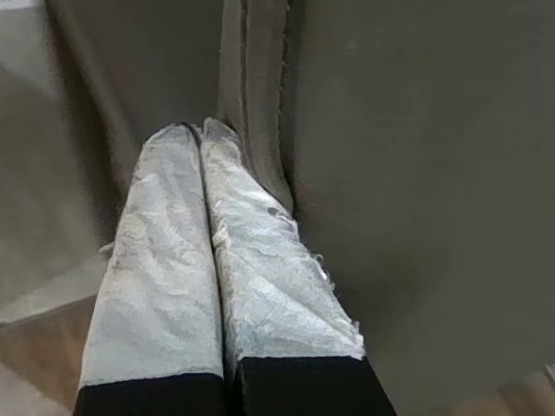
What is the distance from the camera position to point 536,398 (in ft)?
2.73

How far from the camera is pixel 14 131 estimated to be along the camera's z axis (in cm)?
96.2

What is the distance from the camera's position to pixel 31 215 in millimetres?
884

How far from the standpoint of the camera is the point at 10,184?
0.91 m

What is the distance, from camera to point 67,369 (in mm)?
777
